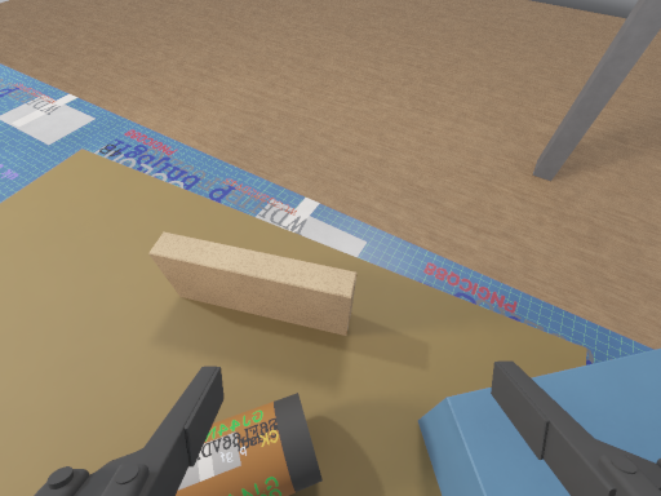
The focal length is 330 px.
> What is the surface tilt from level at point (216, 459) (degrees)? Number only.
5
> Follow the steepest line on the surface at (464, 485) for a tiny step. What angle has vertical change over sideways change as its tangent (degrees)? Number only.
90
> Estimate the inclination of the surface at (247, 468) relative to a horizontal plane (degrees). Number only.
17
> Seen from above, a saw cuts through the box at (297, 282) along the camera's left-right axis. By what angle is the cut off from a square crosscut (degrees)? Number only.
77
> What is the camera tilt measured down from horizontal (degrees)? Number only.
53
